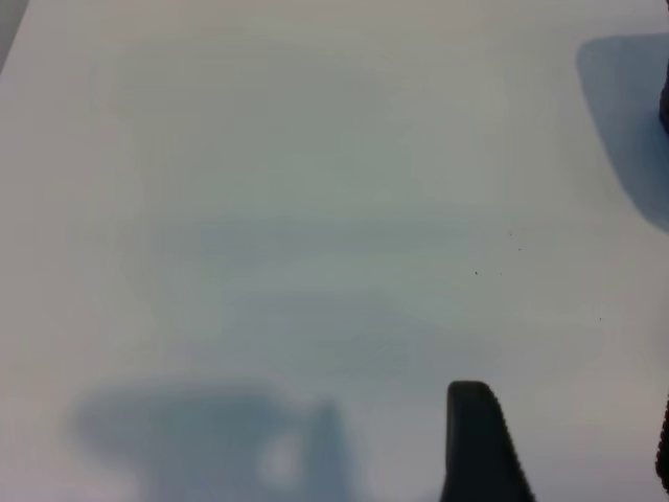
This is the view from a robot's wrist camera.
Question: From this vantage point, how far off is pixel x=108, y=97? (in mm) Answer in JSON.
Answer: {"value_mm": 370}

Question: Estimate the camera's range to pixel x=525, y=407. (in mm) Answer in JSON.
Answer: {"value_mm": 267}

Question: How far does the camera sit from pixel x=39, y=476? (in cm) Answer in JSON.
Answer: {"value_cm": 24.9}

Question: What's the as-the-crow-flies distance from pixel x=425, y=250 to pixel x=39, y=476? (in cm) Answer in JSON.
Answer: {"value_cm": 22.2}

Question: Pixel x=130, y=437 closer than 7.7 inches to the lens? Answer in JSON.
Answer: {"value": false}

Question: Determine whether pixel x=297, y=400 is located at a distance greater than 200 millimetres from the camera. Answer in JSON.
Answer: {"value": true}

